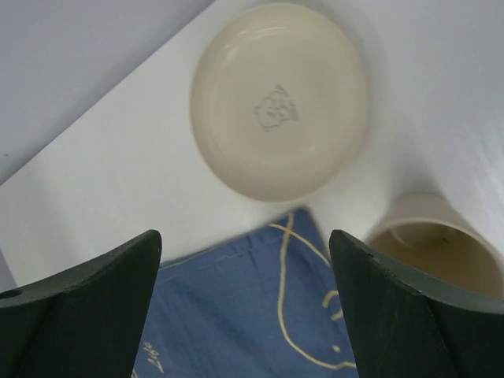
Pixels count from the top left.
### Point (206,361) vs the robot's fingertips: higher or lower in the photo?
lower

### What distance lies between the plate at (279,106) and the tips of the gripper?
~21.7cm

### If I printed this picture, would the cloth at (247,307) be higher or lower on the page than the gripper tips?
lower

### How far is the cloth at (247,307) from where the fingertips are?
~29.4cm

